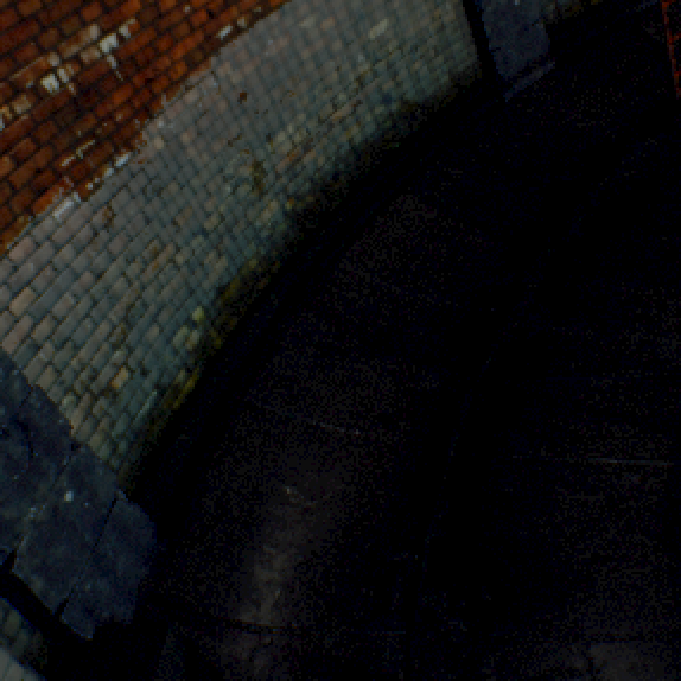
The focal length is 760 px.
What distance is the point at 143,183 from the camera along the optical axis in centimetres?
445

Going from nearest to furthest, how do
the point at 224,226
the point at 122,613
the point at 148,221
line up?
the point at 122,613 < the point at 148,221 < the point at 224,226

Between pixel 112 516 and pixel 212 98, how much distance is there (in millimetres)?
2603

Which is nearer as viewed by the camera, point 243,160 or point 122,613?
point 122,613

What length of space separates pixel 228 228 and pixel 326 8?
188 centimetres

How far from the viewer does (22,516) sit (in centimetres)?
342

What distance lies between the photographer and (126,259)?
14.4 feet

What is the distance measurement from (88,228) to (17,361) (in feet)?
2.72

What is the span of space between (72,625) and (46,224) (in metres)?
1.88

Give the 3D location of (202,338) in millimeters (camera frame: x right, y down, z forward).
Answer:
(-870, -56, 4926)

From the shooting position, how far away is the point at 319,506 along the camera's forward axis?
4.48m

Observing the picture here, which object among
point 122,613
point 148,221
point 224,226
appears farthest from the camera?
point 224,226

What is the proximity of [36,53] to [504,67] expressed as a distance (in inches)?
164

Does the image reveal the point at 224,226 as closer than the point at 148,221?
No

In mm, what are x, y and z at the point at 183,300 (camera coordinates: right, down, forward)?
(-966, -288, 4770)

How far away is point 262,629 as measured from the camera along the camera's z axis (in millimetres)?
4031

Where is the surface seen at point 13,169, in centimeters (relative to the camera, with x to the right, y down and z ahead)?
(-160, -87, 372)

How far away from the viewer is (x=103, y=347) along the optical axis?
4213 mm

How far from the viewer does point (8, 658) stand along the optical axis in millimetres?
3371

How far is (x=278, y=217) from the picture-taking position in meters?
5.45

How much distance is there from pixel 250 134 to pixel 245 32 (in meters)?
0.69

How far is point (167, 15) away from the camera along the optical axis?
4472mm
